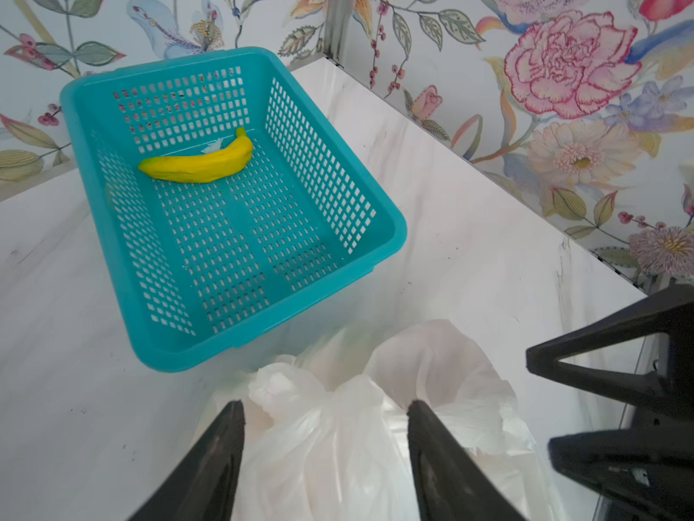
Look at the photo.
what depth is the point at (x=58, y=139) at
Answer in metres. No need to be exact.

0.38 m

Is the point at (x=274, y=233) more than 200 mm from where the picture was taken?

Yes

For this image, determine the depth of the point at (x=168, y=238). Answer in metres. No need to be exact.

0.35 m

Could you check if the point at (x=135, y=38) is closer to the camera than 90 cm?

Yes

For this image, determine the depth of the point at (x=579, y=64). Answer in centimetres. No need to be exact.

43 cm

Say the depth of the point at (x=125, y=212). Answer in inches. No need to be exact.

11 in

